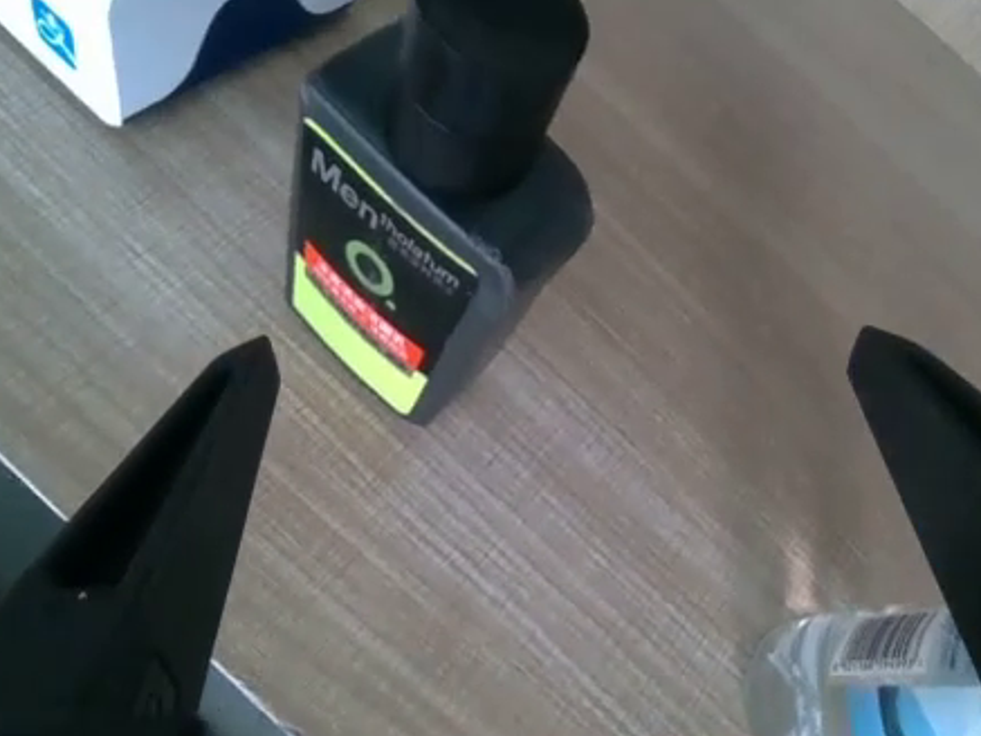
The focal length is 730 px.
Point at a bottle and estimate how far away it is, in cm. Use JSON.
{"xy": [443, 216], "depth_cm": 16.0}
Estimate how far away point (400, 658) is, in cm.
22.0
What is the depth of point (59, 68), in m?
0.24
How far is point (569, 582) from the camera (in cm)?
24.6
